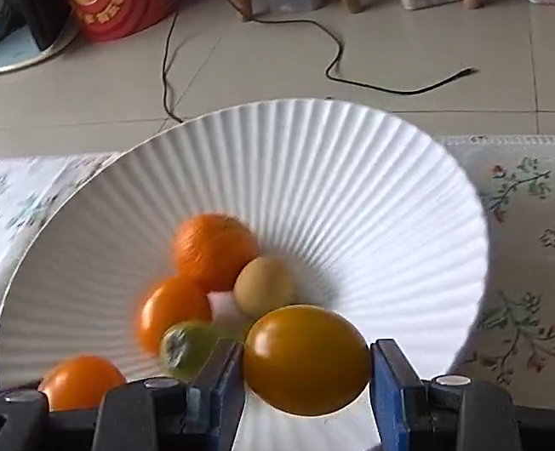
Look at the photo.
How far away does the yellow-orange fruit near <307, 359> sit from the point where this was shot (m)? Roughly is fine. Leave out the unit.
0.13
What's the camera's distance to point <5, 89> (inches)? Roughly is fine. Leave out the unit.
52
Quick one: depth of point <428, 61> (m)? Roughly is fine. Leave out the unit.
0.99
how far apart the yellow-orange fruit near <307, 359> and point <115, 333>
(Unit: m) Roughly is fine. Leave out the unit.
0.16
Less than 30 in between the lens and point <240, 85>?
No
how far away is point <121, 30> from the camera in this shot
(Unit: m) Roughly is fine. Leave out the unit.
1.30
